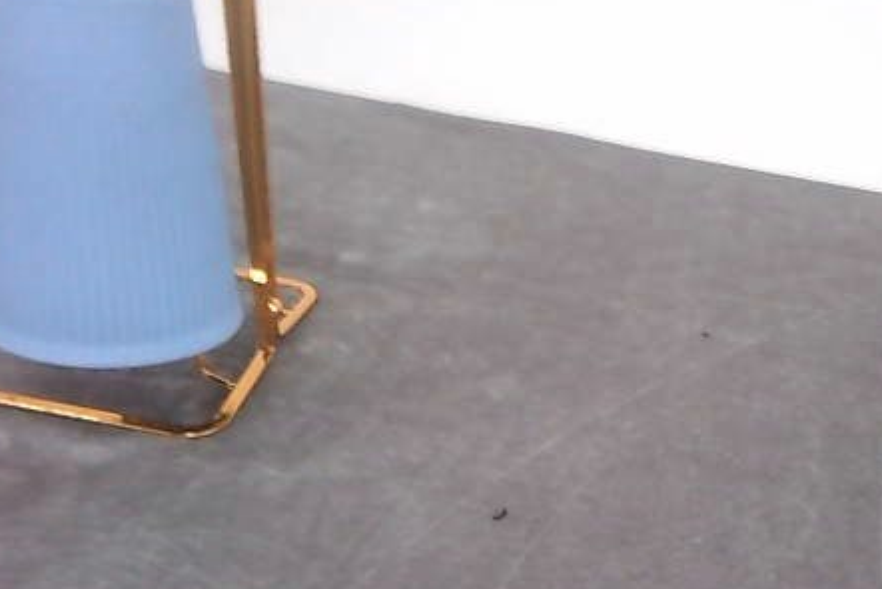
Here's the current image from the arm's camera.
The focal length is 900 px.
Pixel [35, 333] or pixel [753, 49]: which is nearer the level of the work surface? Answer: pixel [35, 333]
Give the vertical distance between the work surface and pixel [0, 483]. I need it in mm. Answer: around 0mm
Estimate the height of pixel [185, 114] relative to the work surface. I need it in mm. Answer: around 113mm
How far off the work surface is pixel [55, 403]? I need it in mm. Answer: around 0mm
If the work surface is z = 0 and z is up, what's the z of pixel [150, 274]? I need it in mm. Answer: around 70mm
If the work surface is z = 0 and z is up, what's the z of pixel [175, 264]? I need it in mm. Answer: around 72mm
